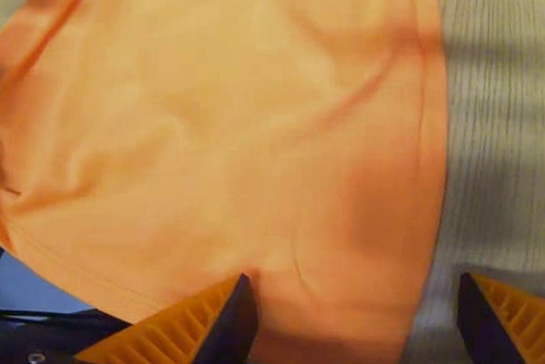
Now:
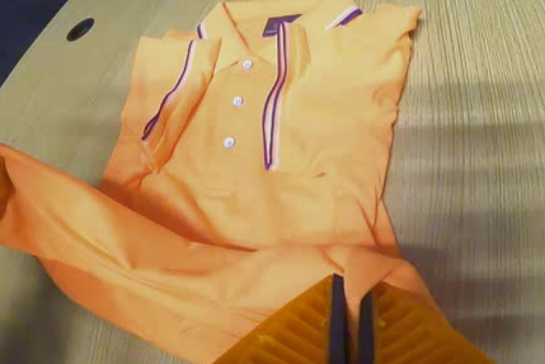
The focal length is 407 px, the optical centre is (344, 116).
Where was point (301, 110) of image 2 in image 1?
out of view
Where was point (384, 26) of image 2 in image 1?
out of view
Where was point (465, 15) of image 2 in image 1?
out of view
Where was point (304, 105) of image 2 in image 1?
out of view
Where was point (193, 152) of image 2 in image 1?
out of view
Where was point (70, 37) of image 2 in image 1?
out of view
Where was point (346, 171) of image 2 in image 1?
out of view
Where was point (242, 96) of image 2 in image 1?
out of view
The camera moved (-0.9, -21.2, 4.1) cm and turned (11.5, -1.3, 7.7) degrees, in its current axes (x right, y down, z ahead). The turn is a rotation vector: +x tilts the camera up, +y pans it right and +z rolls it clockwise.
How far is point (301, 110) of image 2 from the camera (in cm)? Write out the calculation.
In image 1: out of view, so can't triangulate
Depth by eye ≈ 30.5 cm
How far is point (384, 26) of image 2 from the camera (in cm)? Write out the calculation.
In image 1: out of view, so can't triangulate
Depth by eye ≈ 34.3 cm
